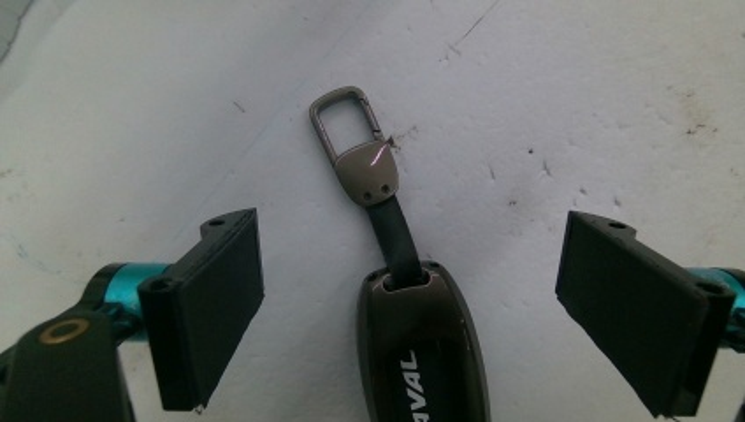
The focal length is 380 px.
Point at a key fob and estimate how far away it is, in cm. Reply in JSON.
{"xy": [417, 341], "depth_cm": 12.3}
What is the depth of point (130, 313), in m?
0.071
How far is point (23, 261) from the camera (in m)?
0.137
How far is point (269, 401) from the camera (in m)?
0.141
